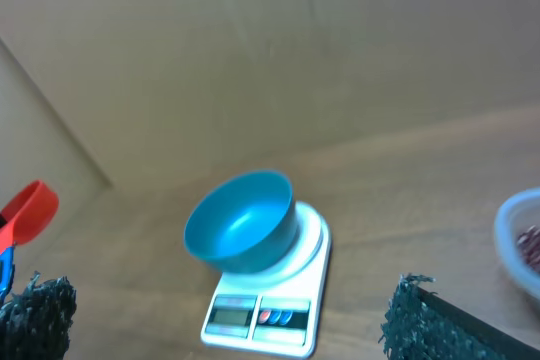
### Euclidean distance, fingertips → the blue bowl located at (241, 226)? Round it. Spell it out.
forty-three centimetres

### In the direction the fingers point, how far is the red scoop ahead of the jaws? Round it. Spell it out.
seventeen centimetres

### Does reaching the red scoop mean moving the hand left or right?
left

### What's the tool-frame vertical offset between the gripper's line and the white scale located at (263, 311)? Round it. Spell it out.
down by twenty-five centimetres

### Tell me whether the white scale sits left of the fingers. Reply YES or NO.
NO

